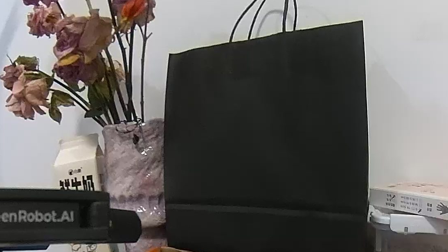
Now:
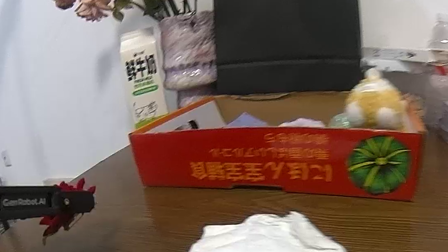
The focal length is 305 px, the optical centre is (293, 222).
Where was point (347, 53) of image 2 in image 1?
[348, 201]
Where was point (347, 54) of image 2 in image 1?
[347, 204]
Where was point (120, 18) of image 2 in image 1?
[57, 118]
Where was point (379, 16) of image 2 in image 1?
[394, 133]
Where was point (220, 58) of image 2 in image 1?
[169, 194]
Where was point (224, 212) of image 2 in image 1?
out of view
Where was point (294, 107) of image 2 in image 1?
out of view
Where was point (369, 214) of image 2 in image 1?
out of view
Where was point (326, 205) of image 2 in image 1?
out of view
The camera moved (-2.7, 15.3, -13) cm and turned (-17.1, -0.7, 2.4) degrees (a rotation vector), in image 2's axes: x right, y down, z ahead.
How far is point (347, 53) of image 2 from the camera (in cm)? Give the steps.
Same point in image 1: (348, 201)
Lens distortion: too large to triangulate
Depth by eye ~ 41.5 cm
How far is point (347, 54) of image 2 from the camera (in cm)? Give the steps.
Same point in image 1: (347, 204)
Lens distortion: too large to triangulate
Depth by eye ~ 41.7 cm
